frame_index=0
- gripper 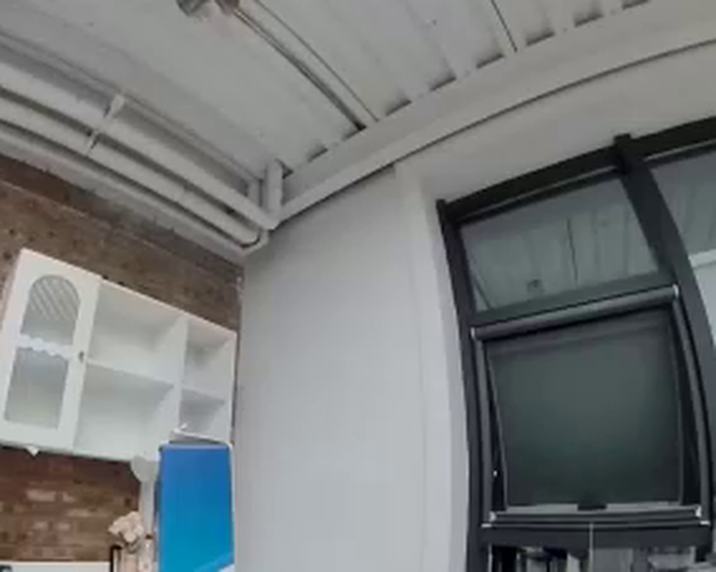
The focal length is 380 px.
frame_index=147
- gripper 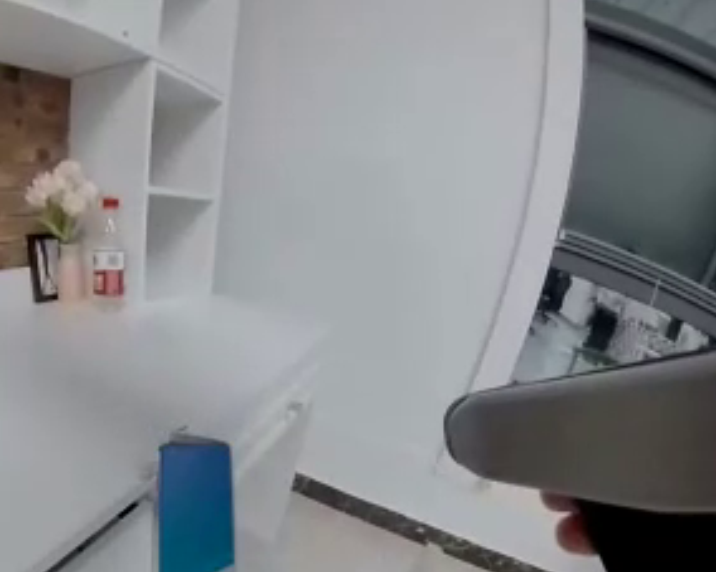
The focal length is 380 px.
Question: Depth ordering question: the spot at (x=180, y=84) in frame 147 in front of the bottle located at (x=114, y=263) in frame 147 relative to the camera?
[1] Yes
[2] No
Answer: [2] No

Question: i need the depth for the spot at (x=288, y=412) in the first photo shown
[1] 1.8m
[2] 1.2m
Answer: [1] 1.8m

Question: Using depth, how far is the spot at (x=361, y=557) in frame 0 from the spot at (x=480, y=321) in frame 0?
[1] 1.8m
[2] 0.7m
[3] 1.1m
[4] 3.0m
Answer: [3] 1.1m

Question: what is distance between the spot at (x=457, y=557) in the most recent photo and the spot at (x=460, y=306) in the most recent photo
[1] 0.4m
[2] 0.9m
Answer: [2] 0.9m

